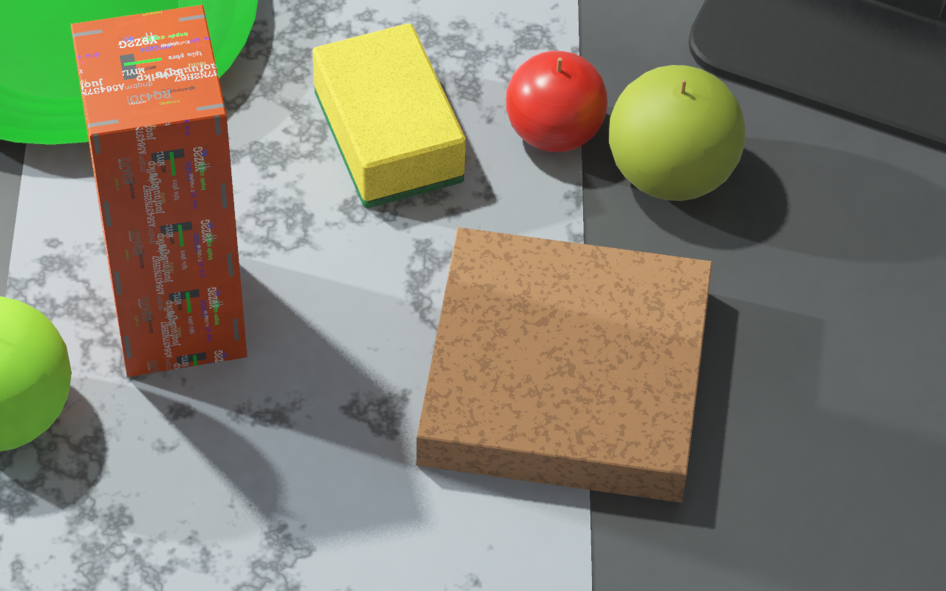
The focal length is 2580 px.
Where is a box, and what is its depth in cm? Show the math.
Location: (566, 365)
Edges: (434, 345), (697, 382)
Size in the image = √((697 − 434)² + (382 − 345)²) = 266 px
Physical size ≈ 14.5 cm
Depth = focal length × physical size ÷ size in the image = 2580 × 14.5 ÷ 266 = 140.6 cm
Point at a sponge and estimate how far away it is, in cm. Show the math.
Location: (389, 115)
Edges: (356, 37), (423, 193)
Size in the image = √((423 − 356)² + (193 − 37)²) = 170 px
Physical size ≈ 10.3 cm
Depth = focal length × physical size ÷ size in the image = 2580 × 10.3 ÷ 170 = 156.3 cm
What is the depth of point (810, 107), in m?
1.56
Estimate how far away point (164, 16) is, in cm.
130.5
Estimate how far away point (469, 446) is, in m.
1.38
